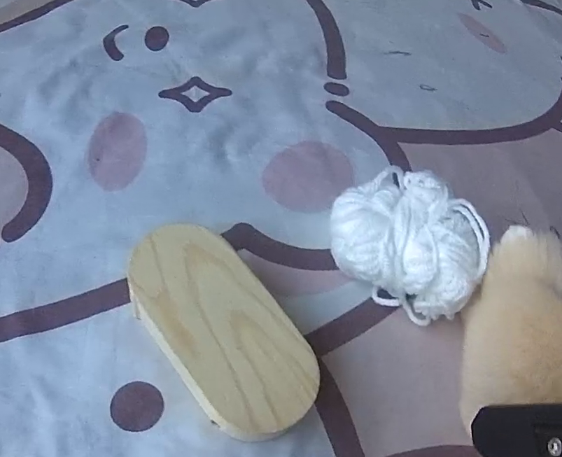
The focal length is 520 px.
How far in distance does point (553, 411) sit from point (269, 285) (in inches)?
5.06

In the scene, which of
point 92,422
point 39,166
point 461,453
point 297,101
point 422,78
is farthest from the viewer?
point 422,78

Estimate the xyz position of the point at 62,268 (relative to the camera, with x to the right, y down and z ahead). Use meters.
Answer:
(-0.095, 0.015, 0.213)

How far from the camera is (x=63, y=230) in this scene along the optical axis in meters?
0.22

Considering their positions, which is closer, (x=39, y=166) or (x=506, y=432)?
(x=506, y=432)

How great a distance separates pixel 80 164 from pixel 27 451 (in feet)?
0.46

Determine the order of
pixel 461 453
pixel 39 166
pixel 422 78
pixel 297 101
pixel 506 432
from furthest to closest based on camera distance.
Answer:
pixel 422 78 → pixel 297 101 → pixel 39 166 → pixel 461 453 → pixel 506 432

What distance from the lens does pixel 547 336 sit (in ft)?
0.54

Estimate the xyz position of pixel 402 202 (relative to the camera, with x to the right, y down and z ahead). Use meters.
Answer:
(0.052, -0.013, 0.218)

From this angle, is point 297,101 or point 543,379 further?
point 297,101

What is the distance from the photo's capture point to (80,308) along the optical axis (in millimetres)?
205

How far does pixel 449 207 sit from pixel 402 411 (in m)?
0.09

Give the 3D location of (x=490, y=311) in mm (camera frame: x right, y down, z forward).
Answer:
(80, 27, 184)

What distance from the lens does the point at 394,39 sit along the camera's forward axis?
34.5 centimetres

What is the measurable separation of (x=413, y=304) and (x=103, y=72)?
20.6 centimetres

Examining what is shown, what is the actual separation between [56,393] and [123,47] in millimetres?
207

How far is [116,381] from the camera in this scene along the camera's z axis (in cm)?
19.3

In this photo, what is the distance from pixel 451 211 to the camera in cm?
21.1

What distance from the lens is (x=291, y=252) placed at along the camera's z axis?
0.778ft

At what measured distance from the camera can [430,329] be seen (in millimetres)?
232

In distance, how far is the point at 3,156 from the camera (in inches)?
9.43

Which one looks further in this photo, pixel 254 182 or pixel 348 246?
pixel 254 182

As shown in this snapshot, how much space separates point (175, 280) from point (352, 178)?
0.379 feet
